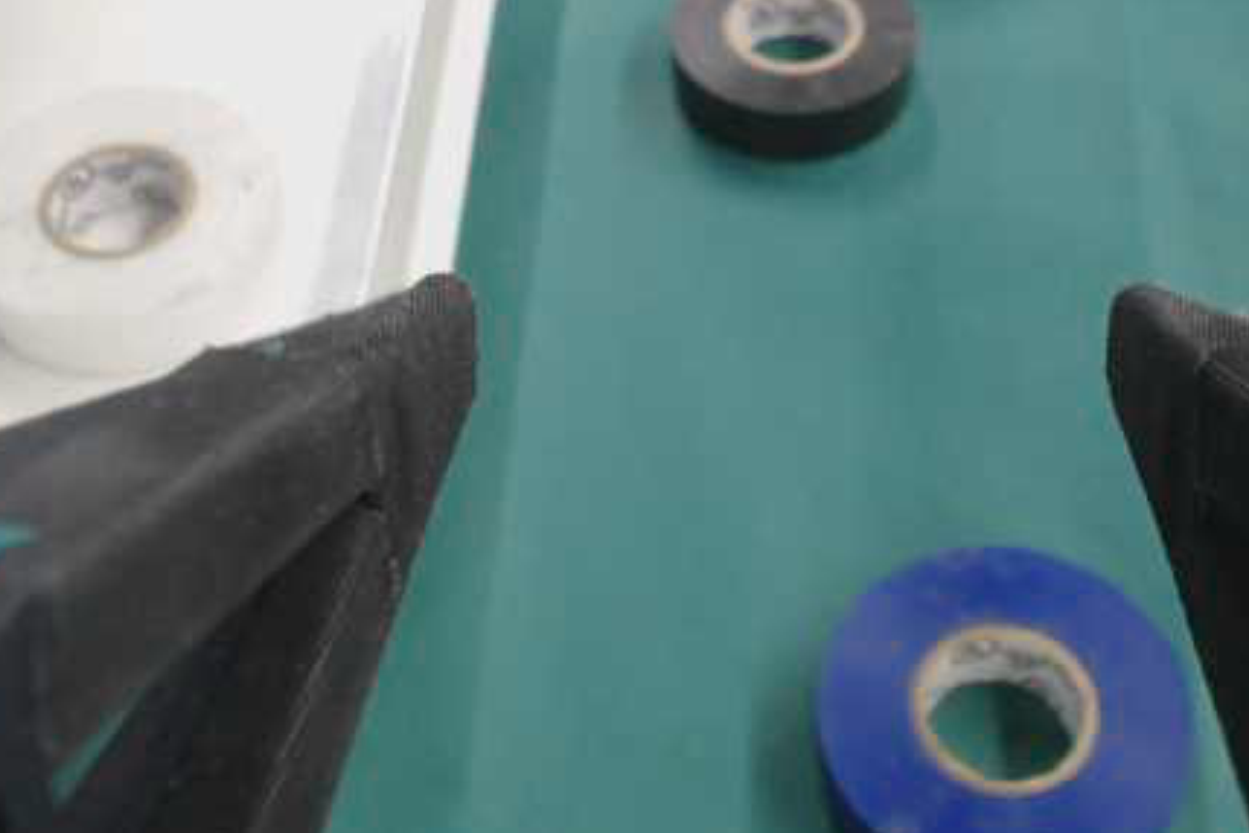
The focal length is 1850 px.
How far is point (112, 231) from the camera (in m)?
0.45
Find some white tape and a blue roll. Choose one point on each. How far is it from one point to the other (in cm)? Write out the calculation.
White tape: at (115, 231), depth ≈ 44.7 cm
Blue roll: at (956, 618), depth ≈ 38.5 cm
Gap in the image plane ≈ 21.3 cm
Depth gap = 44.7 - 38.5 = 6.2 cm
Straight-line distance = sqrt(gap in the image plane^2 + depth gap^2) = sqrt(21.3^2 + 6.2^2) = 22.2 cm
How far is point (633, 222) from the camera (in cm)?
47.4
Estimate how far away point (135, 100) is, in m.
0.47
